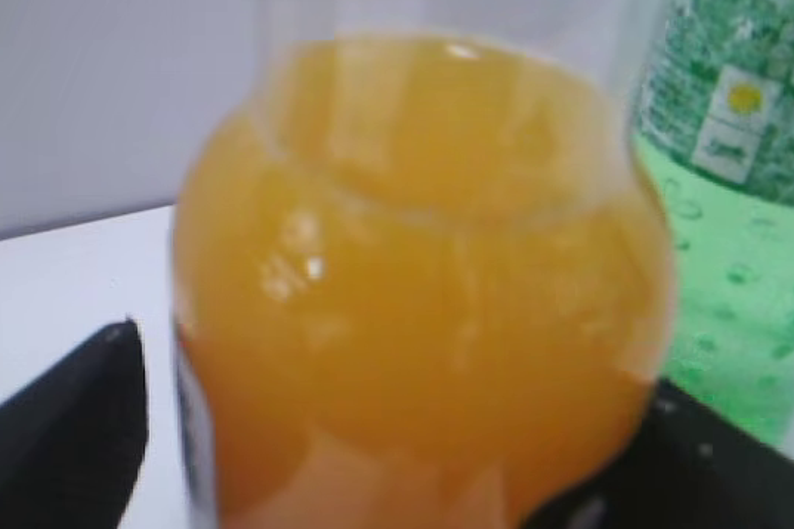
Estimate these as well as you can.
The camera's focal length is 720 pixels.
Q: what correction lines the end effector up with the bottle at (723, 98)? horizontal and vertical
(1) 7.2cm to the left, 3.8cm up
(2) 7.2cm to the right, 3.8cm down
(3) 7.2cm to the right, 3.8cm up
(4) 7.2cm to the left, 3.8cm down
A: 3
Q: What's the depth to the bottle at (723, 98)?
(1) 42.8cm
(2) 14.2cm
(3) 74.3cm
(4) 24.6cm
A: 2
